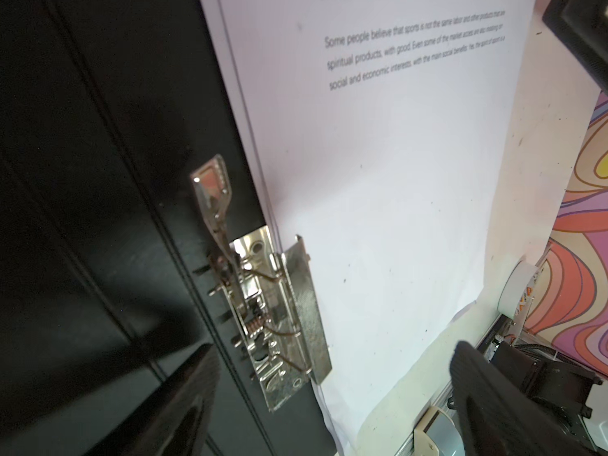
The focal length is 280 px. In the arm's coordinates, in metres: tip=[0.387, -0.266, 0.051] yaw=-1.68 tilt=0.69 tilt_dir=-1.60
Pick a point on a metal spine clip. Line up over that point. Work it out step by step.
Metal spine clip: at (274, 317)
Going straight down, the gripper lands at: (302, 336)
Offset right in the picture: about 0.000 m
Offset up in the picture: about -0.005 m, after correcting for the viewing angle (in raw pixels, the point is above the landing spot)
Picture right, in the arm's axes = (cos(yaw), sin(yaw)) = (cos(-1.68), sin(-1.68)) = (-0.109, -0.994)
Picture up, in the arm's axes = (-sin(yaw), cos(yaw)) = (0.994, -0.109)
Move = offset right * picture right + offset up * picture up = 0.000 * (-0.109, -0.994) + (-0.005) * (0.994, -0.109) = (-0.005, 0.001) m
Target = tip + move = (0.387, -0.266) + (-0.005, 0.001) = (0.382, -0.265) m
Length of the move = sqrt((-0.005)^2 + 0.001^2) = 0.005 m
Lined up to begin with (within 0.02 m)? 0.005 < 0.02, so yes
